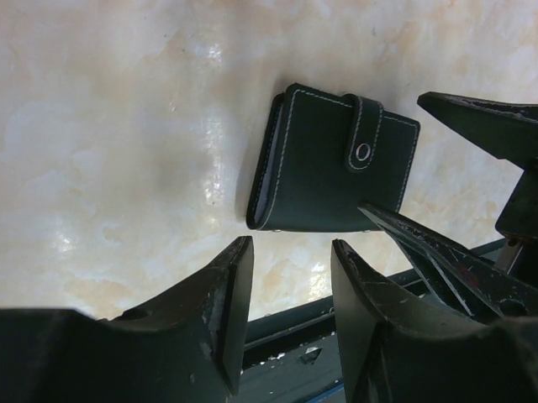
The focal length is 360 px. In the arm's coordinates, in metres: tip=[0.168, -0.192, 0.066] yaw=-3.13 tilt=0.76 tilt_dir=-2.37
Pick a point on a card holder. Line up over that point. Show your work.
Card holder: at (339, 144)
Going straight down, the gripper lands at: (229, 205)
Error right in the image ≈ 0.057 m
Error up in the image ≈ 0.029 m
Image right, in the arm's axes = (cos(yaw), sin(yaw)) = (cos(-3.13), sin(-3.13)) = (-1.000, -0.012)
Image up, in the arm's axes = (-sin(yaw), cos(yaw)) = (0.012, -1.000)
Move = error right × image right + error up × image up = 0.057 × (-1.000, -0.012) + 0.029 × (0.012, -1.000) = (-0.057, -0.030) m
Goal = tip + move = (0.168, -0.192) + (-0.057, -0.030) = (0.111, -0.222) m
Length of the move = √((-0.057)² + (-0.030)²) = 0.064 m
Lined up already (within 0.02 m)? 0.064 ≥ 0.02, so no
